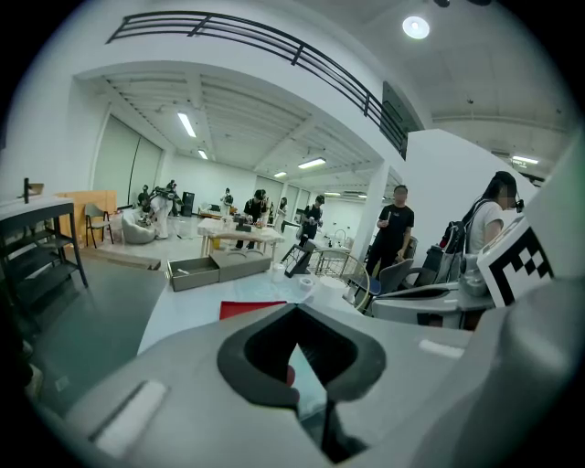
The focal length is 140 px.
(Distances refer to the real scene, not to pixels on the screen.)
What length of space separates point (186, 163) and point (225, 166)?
1.467m

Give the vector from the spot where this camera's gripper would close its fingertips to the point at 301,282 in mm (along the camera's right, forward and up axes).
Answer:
(19, 414, -133)

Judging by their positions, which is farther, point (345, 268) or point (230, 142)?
point (230, 142)

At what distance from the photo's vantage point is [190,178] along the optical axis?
4.146 meters

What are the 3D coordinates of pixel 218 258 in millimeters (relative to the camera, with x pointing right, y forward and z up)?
(-278, 468, -84)

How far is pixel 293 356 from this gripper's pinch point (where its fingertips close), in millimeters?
240

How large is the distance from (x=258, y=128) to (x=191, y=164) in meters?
3.408

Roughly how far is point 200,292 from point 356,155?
339.4cm

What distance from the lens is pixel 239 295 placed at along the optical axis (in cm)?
39.7

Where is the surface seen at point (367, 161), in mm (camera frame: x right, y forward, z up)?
(1655, 2667, 1674)

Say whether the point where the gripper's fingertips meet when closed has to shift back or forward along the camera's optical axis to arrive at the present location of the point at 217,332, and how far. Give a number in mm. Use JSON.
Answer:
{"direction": "back", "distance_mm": 51}

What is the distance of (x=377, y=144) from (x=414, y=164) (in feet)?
3.995

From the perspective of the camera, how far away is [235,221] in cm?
206.1

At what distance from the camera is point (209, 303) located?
0.322 meters

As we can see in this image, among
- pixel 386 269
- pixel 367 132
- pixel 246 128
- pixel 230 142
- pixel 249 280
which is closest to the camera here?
pixel 249 280

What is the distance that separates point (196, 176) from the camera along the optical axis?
4221 mm

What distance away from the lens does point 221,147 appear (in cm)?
358.6

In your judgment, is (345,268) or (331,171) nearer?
(345,268)

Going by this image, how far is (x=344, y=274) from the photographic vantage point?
2348 millimetres

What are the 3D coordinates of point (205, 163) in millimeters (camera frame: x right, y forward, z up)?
(-3282, 4228, 2679)

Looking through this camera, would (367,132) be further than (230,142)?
No

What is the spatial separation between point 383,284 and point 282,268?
976mm

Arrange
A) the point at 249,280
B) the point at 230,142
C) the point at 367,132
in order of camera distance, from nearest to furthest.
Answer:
the point at 249,280, the point at 367,132, the point at 230,142

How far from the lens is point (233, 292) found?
15.98 inches

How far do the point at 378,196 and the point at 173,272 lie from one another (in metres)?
2.790

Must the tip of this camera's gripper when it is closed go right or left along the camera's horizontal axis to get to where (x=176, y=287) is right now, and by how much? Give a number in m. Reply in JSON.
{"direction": "left", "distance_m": 0.344}

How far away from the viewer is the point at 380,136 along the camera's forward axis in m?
1.911
